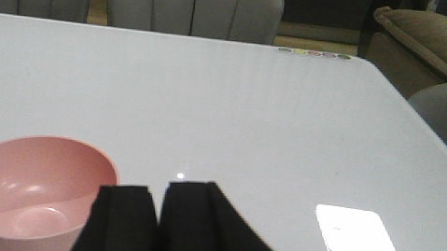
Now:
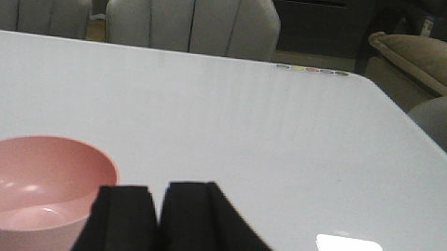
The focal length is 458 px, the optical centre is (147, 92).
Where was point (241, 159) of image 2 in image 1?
[240, 151]
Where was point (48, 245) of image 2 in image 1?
out of view
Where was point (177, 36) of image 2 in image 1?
[180, 16]
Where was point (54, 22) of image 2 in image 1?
[56, 1]
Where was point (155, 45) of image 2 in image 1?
[157, 25]
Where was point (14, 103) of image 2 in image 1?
[16, 94]
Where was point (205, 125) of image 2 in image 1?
[205, 115]
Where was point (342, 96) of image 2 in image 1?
[344, 82]
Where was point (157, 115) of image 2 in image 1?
[157, 105]
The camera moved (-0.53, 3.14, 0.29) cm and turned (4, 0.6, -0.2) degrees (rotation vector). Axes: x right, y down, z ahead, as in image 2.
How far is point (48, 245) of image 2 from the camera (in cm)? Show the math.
In image 1: out of view, so can't triangulate
Depth by eye ≈ 32.9 cm
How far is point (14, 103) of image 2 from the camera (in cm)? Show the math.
In image 1: (16, 94)
Lens distortion: small
Corrected for the turn = (16, 94) rotated by (-4, -0.6, 0.2) degrees = (10, 126)
Parallax in y = 126 - 103 = 23 px
Pixels from centre = 126 - 92 = 34 px
Depth = (focal length · move down - pixels from centre · move ahead) / parallax = (458 · 3.14 - 34 · 0.29) / 23 = (1438.12 - 9.86) / 23 = 1428.26 / 23 = 62.1 cm
